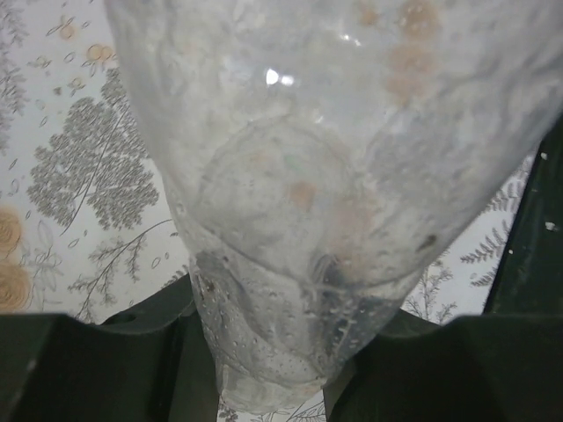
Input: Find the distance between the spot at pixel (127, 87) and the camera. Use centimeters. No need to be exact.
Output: 24 centimeters
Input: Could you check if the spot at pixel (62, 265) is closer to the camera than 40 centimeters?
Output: yes
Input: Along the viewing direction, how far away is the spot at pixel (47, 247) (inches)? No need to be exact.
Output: 9 inches
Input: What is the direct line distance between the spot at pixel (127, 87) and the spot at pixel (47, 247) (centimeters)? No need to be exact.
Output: 13 centimeters
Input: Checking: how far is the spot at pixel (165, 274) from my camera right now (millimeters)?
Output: 243 millimeters
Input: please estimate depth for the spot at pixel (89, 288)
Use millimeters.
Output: 242 millimeters
